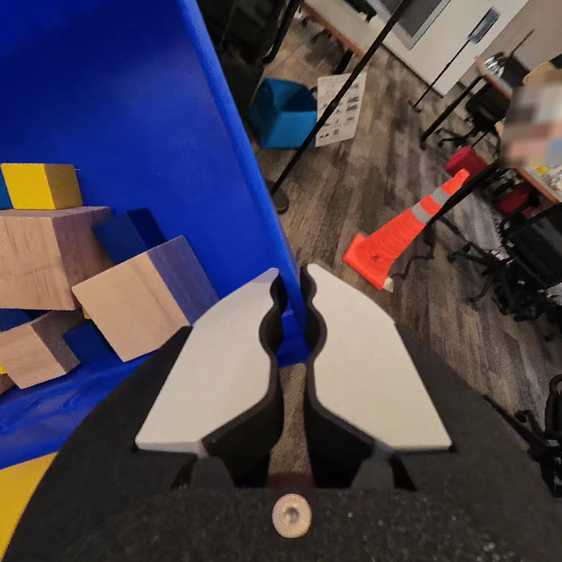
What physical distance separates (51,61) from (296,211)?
1739 mm

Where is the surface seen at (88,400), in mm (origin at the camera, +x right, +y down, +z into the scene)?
(-101, 64, 169)

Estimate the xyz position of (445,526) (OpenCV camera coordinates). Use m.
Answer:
(0.025, 0.038, 0.045)

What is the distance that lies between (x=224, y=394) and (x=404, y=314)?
76.42 inches

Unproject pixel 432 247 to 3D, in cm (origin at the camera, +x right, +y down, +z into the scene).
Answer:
(119.1, -25.1, 244.4)

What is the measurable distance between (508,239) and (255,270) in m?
2.510

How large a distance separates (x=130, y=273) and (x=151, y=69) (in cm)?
11.4

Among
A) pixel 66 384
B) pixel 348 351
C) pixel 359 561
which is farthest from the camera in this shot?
pixel 66 384

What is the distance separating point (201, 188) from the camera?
0.648 ft

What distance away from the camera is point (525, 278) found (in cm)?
251.0

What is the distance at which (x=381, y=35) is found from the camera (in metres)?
1.228

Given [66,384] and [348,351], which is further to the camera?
[66,384]

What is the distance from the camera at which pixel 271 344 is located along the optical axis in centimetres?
10.3

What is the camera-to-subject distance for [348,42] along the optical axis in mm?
1712

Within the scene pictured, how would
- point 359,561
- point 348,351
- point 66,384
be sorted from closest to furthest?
1. point 359,561
2. point 348,351
3. point 66,384

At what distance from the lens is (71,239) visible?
177 millimetres

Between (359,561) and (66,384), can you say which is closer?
(359,561)

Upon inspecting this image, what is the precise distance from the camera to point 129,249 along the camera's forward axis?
191 mm

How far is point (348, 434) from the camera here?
6.4cm

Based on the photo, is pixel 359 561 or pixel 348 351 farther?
pixel 348 351

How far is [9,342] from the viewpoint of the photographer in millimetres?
206

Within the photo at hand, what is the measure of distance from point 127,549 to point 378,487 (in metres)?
0.040
